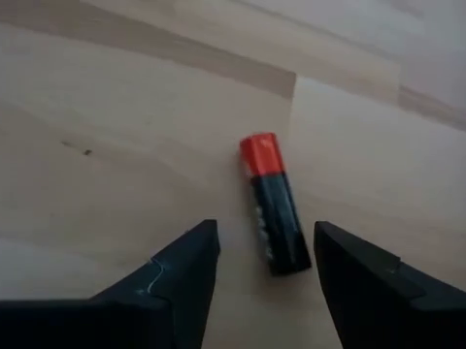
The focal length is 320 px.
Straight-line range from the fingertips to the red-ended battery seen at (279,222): 6 millimetres.
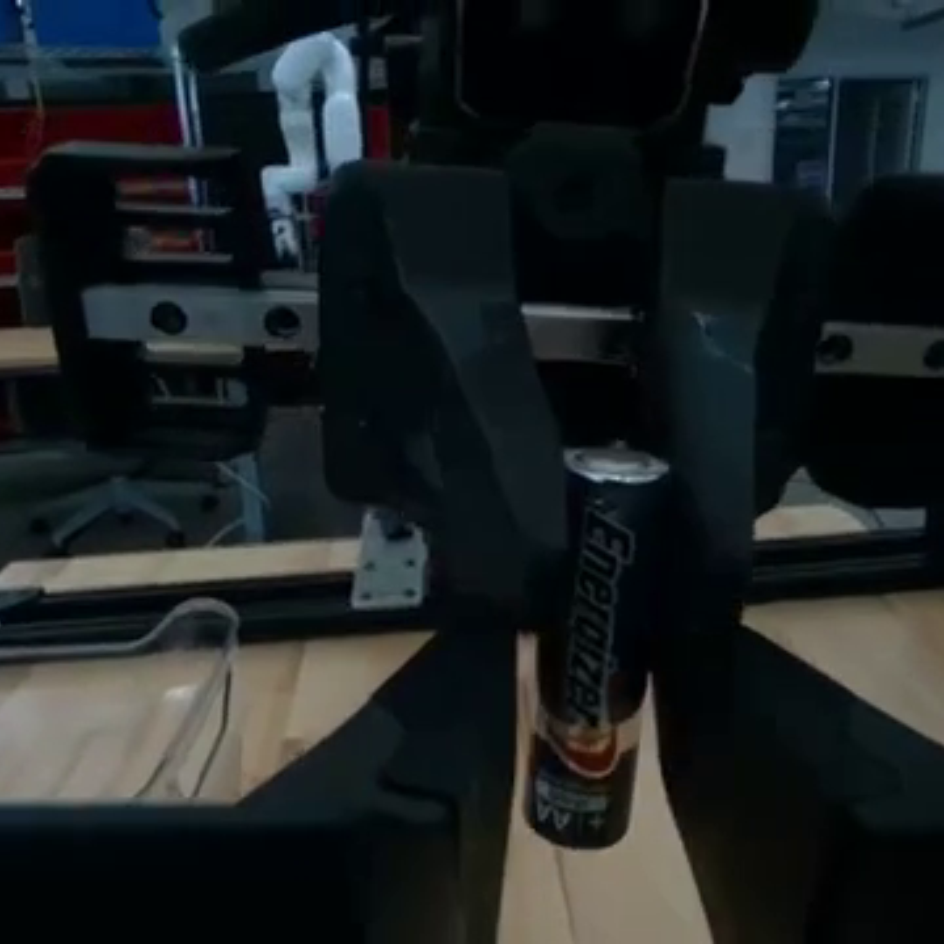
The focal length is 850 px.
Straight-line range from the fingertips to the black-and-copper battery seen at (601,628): 19 millimetres.
